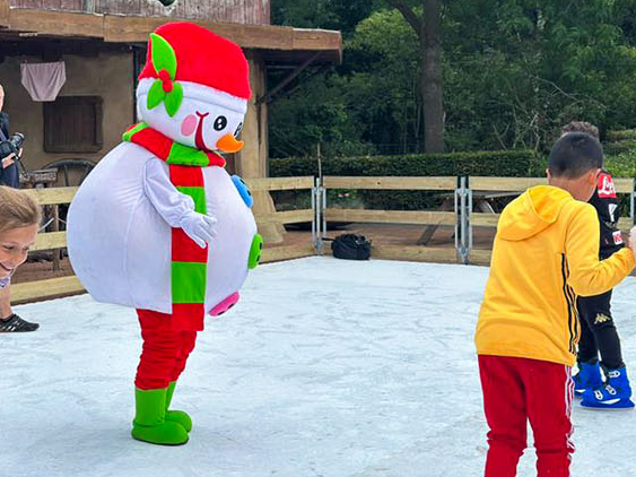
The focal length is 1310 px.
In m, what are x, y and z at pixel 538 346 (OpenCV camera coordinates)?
(0.67, 0.33, 4.04)

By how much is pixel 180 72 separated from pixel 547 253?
260 cm

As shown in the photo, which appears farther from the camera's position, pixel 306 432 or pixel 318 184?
pixel 318 184

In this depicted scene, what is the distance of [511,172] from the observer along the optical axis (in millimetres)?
18960

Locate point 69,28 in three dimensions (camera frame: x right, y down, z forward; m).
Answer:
(-2.51, -2.11, 13.17)

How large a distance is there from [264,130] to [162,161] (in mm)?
11253

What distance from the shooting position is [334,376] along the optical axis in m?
7.64

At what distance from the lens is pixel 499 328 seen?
4106 millimetres

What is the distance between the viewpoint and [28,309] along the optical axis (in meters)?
10.5

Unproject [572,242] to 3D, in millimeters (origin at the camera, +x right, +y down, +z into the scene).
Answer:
(772, 14, 4066)

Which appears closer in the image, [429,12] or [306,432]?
[306,432]

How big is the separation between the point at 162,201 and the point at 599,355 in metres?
2.50

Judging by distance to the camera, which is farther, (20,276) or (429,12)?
(429,12)

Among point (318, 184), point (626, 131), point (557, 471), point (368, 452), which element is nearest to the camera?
point (557, 471)

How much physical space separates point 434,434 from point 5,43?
967cm

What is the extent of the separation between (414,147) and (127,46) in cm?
1012

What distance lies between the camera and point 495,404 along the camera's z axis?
162 inches

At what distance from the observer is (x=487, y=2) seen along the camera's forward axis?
20.0 metres

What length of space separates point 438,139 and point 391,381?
527 inches

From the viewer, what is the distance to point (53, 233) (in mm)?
11199

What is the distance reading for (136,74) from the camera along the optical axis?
15350 mm

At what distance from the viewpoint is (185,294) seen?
6.05 metres

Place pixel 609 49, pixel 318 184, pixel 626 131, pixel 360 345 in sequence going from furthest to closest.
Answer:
pixel 626 131
pixel 609 49
pixel 318 184
pixel 360 345
